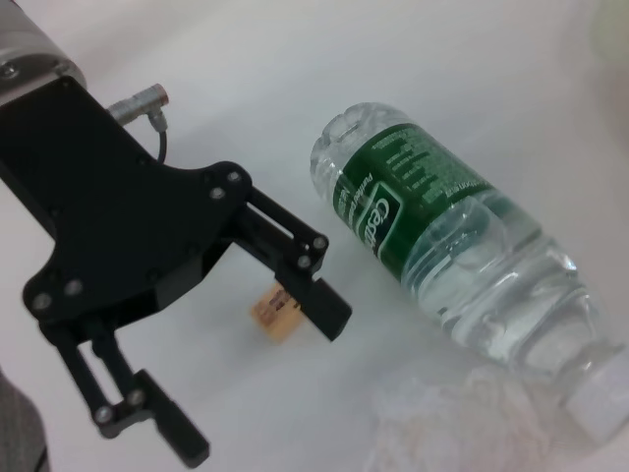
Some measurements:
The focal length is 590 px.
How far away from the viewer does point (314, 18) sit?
approx. 16.5 inches
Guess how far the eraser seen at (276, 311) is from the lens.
approx. 11.7 inches
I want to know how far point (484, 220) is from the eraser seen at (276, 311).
approx. 4.5 inches
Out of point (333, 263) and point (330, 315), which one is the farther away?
point (333, 263)
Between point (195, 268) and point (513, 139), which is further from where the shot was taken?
point (513, 139)
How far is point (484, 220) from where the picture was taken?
approx. 9.3 inches
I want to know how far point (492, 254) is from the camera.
approx. 9.0 inches
